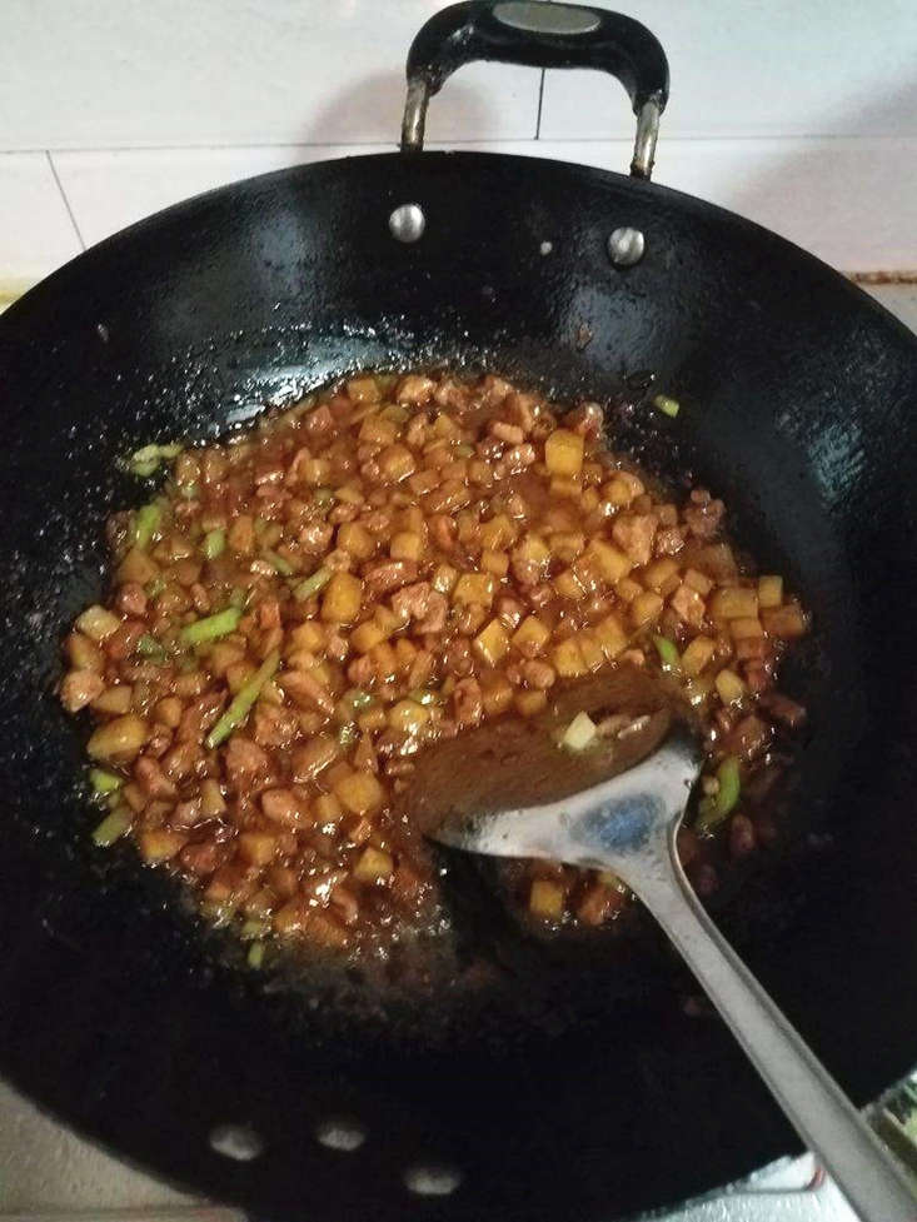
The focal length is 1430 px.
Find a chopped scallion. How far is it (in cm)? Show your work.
Location: (244, 701)
Endpoints: (209, 748), (279, 651)
Size in the image = √((279 − 209)² + (748 − 651)²) = 120 px
True size ≈ 3.9 cm
Distance from the camera = focal length × true size / size in the image = 1430 × 3.9 / 120 = 46.5 cm
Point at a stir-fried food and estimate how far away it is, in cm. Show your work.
Location: (400, 643)
Endpoints: (70, 708), (781, 578)
Size in the image = √((781 − 70)² + (708 − 578)²) = 723 px
True size ≈ 24.2 cm
Distance from the camera = focal length × true size / size in the image = 1430 × 24.2 / 723 = 47.9 cm
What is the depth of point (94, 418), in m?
0.484
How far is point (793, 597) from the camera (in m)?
0.490
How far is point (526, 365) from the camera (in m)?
0.534
